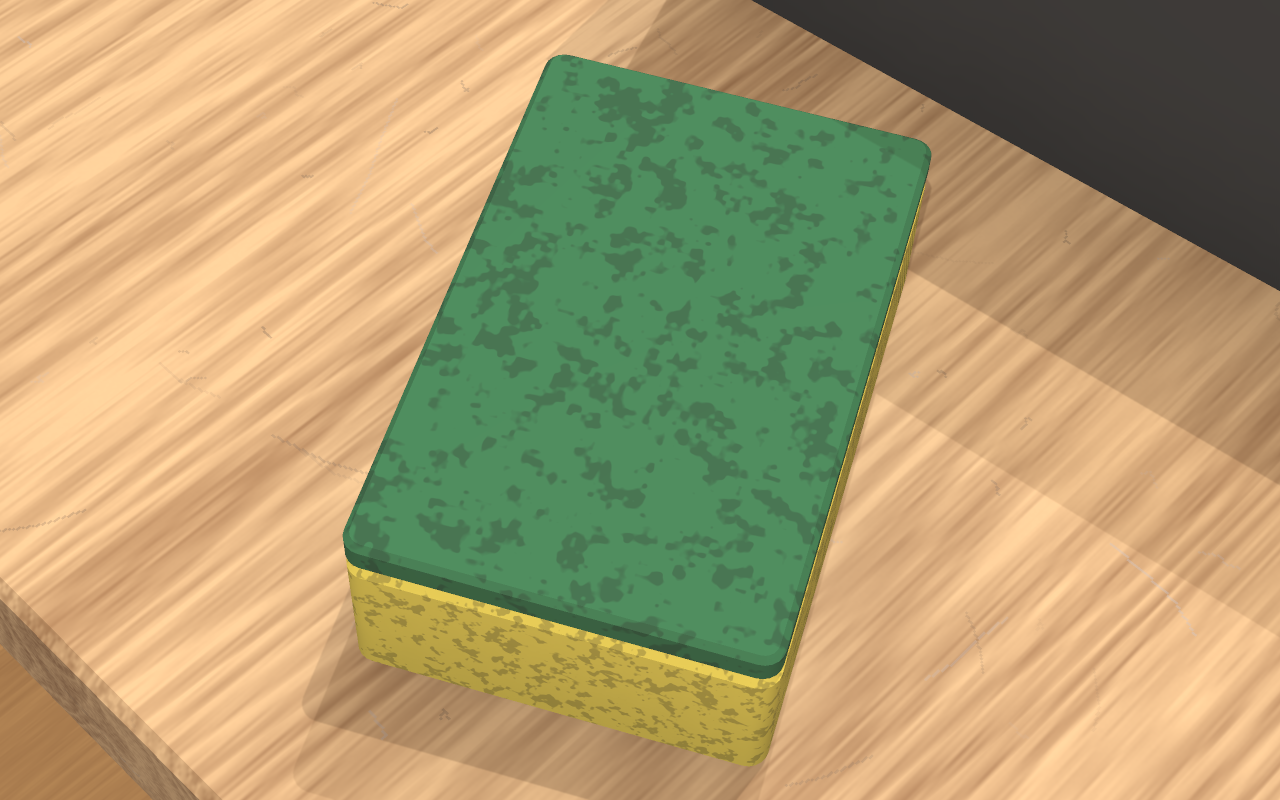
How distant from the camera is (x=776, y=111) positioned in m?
0.370

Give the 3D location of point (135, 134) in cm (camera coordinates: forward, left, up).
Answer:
(40.9, 9.0, 4.8)

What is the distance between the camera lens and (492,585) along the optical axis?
0.319 m

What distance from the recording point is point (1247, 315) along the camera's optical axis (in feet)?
1.291

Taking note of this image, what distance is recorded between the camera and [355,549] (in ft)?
1.056

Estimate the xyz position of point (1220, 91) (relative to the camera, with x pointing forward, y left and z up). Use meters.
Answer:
(0.374, -0.095, 0.051)

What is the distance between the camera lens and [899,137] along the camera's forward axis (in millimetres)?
368

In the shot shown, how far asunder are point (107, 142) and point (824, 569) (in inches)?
5.95

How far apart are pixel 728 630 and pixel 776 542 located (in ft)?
0.052

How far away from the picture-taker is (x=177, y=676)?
348 millimetres

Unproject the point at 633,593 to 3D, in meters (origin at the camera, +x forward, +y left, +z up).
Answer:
(0.318, 0.001, -0.027)

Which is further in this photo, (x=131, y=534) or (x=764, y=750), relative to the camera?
(x=131, y=534)

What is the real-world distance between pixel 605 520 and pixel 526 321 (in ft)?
0.121

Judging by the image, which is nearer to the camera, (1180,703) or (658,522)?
(658,522)

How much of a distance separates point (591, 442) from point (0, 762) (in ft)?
3.163

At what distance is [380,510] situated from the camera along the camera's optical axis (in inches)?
12.79

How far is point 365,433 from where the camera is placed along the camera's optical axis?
1.227ft

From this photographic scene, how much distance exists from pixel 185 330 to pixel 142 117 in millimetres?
49

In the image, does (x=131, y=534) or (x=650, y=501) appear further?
(x=131, y=534)

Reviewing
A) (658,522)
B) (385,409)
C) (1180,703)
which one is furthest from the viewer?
(385,409)

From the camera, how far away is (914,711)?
0.349m

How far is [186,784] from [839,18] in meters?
0.183

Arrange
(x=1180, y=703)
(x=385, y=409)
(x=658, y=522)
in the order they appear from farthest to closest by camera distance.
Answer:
(x=385, y=409), (x=1180, y=703), (x=658, y=522)
